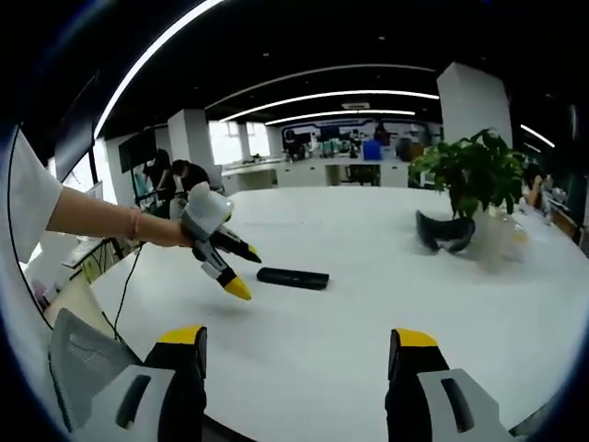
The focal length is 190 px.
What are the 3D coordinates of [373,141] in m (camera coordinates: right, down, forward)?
(1.073, -1.290, 2.313)

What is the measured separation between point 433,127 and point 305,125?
10.254 ft

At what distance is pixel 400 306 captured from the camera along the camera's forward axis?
0.936 ft

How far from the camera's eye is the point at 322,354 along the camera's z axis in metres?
0.23

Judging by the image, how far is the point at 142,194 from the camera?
1.53 m

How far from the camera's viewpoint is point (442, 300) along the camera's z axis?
0.27 m

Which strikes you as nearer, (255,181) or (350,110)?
(255,181)

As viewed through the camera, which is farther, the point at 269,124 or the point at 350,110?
the point at 269,124

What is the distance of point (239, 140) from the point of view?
4012 mm

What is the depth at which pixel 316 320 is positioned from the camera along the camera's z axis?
0.29 metres

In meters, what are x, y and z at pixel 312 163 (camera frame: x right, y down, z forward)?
(0.218, -0.909, 2.360)

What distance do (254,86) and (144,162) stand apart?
7.419 feet

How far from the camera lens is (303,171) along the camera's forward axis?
2393 mm

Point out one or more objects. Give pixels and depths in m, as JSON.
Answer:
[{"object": "remote control", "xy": [293, 277], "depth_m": 0.384}]

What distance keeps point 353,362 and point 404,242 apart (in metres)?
0.36

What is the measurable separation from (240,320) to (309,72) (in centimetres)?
335.0

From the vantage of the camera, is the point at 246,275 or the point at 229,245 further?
the point at 246,275

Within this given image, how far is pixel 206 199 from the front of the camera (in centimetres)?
27.1
